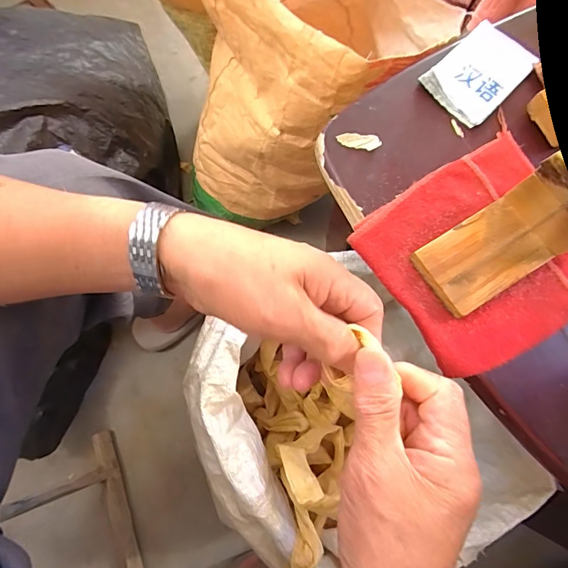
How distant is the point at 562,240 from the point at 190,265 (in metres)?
0.263

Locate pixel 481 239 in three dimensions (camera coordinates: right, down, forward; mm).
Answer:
(152, -35, 304)

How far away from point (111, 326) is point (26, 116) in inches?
14.56

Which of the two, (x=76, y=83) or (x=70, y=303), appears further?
(x=76, y=83)

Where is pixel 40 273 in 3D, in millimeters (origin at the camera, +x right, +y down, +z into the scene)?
(-147, -7, 237)

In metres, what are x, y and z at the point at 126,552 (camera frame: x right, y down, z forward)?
(-0.256, 0.436, 0.639)

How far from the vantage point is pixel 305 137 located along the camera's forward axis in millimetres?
483

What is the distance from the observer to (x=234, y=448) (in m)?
0.339

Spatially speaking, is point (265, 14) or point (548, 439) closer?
point (548, 439)

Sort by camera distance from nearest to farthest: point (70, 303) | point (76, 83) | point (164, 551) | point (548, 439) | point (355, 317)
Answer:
1. point (355, 317)
2. point (548, 439)
3. point (70, 303)
4. point (76, 83)
5. point (164, 551)

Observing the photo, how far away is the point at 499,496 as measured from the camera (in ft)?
1.159

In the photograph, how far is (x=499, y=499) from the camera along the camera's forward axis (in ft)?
1.148

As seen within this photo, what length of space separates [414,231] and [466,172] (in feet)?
0.231

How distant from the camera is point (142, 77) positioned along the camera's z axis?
727 mm

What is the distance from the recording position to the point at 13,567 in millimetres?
334

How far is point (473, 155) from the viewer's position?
33.9cm

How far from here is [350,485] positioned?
193mm

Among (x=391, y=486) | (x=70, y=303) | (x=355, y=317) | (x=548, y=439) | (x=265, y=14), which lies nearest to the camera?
(x=391, y=486)

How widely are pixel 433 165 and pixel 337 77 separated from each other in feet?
0.462

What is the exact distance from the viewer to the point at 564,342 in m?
0.306

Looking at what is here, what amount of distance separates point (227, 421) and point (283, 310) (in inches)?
7.55

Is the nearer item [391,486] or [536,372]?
[391,486]

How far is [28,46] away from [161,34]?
0.401 meters
